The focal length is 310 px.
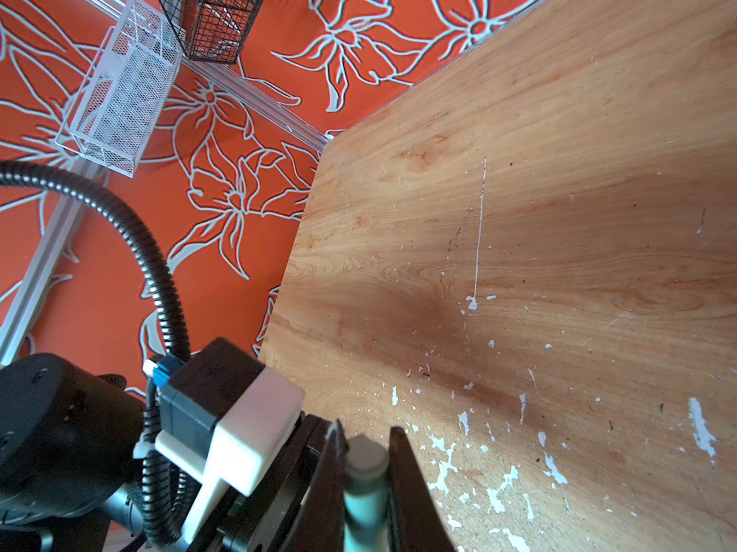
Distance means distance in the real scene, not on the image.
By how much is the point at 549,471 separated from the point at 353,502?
8.79 inches

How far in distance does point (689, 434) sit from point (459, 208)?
267 mm

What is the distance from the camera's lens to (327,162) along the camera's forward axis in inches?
30.93

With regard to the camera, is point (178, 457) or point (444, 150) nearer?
point (178, 457)

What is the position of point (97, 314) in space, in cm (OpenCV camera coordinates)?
(-53.6, 7.2, 61.1)

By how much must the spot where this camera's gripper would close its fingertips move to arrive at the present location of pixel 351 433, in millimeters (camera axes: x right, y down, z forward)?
(-22, 146, 316)

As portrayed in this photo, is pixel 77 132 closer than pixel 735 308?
No

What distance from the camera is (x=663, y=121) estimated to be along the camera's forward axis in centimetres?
23.8

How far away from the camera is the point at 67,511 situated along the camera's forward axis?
0.150 meters

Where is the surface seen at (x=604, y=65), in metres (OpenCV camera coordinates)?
(0.224, -0.188, 0.289)

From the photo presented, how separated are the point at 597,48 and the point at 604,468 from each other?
1.142 ft

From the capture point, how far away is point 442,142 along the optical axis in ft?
1.462

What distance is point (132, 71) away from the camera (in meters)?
0.518

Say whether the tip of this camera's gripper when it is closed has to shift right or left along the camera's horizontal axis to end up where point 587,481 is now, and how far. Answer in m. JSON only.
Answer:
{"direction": "right", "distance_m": 0.149}

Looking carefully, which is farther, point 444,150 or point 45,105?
point 45,105

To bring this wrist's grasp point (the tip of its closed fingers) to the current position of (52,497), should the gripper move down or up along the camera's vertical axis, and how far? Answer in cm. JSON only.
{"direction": "down", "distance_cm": 4.6}

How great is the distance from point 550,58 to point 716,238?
0.818 feet

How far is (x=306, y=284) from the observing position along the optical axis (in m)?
0.662

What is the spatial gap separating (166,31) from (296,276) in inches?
19.46

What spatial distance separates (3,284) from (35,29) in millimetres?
439

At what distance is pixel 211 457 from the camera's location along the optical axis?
0.111 m

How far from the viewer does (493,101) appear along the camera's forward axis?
390 millimetres

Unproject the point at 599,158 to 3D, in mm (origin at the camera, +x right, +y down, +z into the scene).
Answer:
(201, -96, 268)

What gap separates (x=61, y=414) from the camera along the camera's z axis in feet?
0.459

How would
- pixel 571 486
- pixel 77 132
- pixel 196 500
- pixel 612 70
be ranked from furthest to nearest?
pixel 77 132 → pixel 612 70 → pixel 571 486 → pixel 196 500

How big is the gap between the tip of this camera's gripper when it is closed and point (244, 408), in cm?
4.6

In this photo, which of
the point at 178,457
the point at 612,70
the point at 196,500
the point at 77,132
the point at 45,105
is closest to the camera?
the point at 178,457
